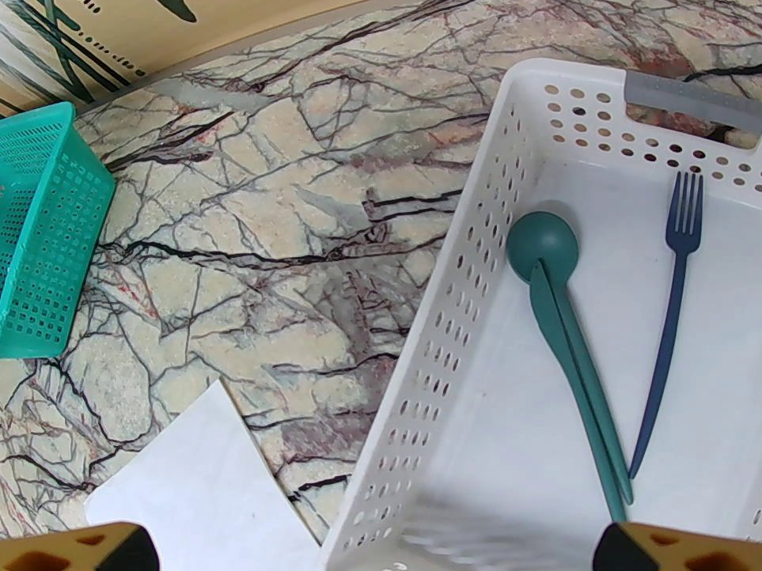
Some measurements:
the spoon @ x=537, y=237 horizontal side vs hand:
Right
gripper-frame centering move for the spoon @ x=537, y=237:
Right 3.4 in and down 1.5 in
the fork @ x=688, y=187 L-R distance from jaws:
Right 7.1 in
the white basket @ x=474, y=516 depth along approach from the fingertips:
4.7 in
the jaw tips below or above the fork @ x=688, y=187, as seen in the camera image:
Below
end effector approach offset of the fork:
8.1 in
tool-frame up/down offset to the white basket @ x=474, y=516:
Down 6.7 in
